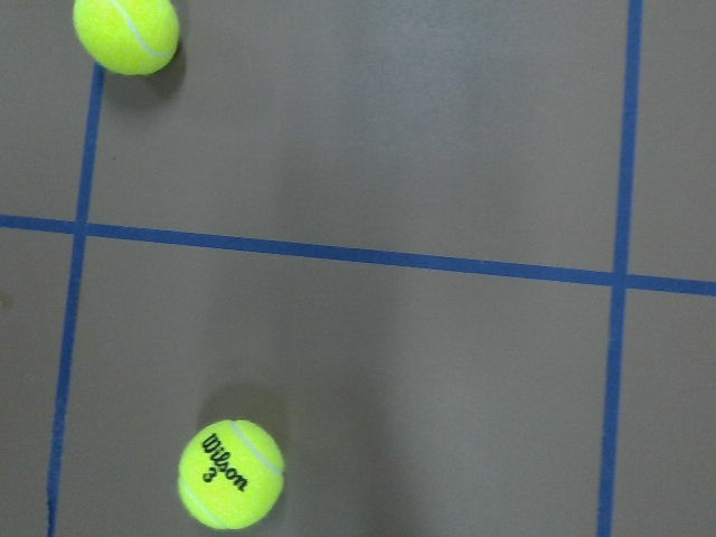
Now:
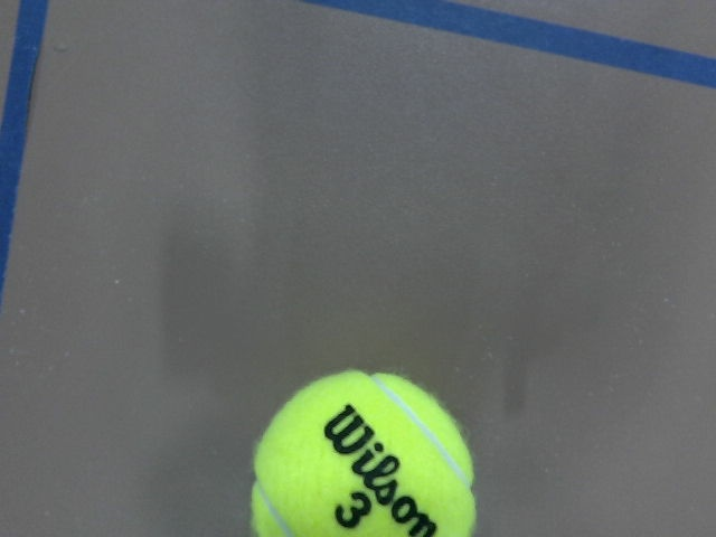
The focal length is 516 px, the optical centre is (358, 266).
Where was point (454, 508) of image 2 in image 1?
[257, 473]
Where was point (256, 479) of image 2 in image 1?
[179, 473]
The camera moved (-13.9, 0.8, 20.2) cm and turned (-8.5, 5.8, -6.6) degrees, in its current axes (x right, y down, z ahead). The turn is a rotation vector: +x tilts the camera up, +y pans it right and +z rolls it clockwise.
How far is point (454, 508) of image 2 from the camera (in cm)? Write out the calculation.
Match in image 1: (257, 473)
Lens distortion: small
Corrected for the turn = (257, 473) rotated by (8.5, -5.8, 6.6) degrees = (189, 377)
Shift in x = 189 - 454 = -265 px
Pixels from centre = 189 - 358 = -169 px
Depth = (focal length * move right - pixels from centre * move ahead) / shift = (516 * (-13.9) - (-169) * 20.2) / (-265) = (-7172.4 - (-3413.8)) / (-265) = -3758.6 / (-265) = 14.2 cm
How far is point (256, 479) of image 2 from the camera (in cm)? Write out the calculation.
Match in image 1: (179, 473)
Lens distortion: small
Corrected for the turn = (179, 473) rotated by (8.5, -5.8, 6.6) degrees = (109, 371)
Shift in x = 109 - 256 = -147 px
Pixels from centre = 109 - 358 = -249 px
Depth = (focal length * move right - pixels from centre * move ahead) / shift = (516 * (-13.9) - (-249) * 20.2) / (-147) = (-7172.4 - (-5029.8)) / (-147) = -2142.6 / (-147) = 14.6 cm
